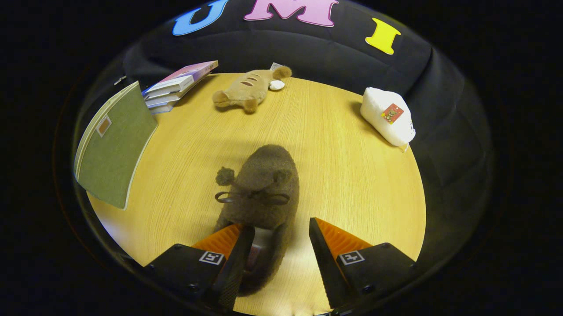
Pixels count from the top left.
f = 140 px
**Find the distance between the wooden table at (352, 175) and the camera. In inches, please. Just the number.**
9.9

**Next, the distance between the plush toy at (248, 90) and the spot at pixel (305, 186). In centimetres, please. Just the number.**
27.0

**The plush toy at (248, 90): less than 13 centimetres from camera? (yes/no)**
No

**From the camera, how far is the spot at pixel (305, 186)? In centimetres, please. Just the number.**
23.1

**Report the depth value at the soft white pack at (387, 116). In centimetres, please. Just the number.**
25.2

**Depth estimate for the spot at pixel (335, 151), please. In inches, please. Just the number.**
11.0

